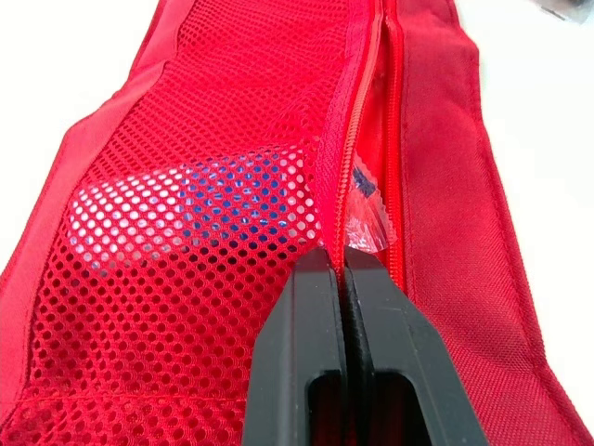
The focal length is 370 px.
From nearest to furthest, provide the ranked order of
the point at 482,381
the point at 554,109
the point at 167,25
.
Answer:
1. the point at 482,381
2. the point at 554,109
3. the point at 167,25

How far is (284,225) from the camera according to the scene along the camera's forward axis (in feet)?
0.378

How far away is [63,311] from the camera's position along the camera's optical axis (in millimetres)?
118

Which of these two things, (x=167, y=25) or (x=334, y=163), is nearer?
(x=334, y=163)

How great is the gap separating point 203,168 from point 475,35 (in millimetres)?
133

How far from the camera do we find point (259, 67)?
0.549 ft

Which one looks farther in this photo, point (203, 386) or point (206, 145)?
point (206, 145)

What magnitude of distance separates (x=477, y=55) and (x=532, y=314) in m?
0.113

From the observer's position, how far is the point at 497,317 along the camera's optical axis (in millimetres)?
103

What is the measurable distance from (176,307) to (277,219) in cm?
4.0

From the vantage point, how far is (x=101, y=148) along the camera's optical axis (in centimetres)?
15.4

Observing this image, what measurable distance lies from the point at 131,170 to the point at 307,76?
0.267ft

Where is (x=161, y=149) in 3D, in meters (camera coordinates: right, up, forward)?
(-0.054, 0.029, 0.144)

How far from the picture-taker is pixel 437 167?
0.133 meters

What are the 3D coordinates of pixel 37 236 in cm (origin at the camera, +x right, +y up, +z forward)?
(-9.9, -0.5, 13.7)

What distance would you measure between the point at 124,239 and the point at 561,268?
0.441 ft

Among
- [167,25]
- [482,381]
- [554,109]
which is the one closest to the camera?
[482,381]

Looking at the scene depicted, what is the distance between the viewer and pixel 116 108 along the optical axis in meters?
0.174

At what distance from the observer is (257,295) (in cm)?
10.7

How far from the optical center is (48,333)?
11.4cm

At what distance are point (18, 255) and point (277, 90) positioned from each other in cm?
12.0

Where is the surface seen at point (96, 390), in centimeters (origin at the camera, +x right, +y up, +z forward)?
(-5.7, -4.7, 10.2)

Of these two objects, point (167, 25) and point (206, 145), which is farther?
point (167, 25)
